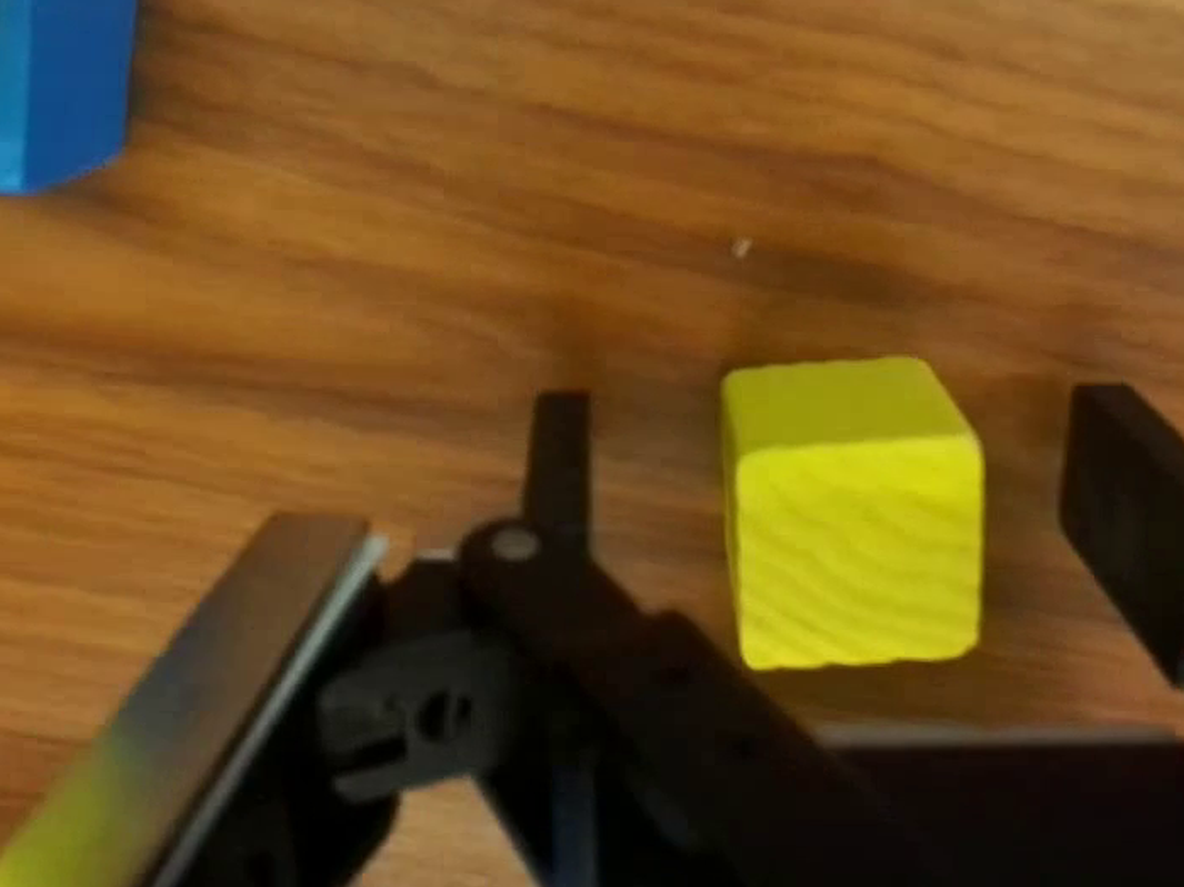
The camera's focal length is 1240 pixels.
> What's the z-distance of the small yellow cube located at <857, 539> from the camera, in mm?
144 millimetres.
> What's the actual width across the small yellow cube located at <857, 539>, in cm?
3.0 centimetres.
